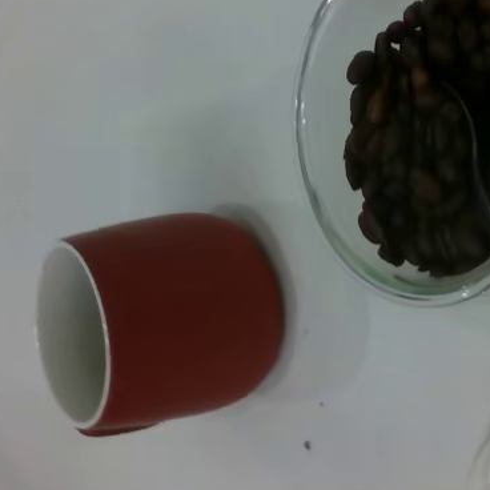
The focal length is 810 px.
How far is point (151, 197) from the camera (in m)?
0.455
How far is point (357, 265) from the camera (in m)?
0.218
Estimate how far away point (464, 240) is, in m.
0.200
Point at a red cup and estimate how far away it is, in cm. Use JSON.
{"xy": [161, 322], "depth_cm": 32.2}
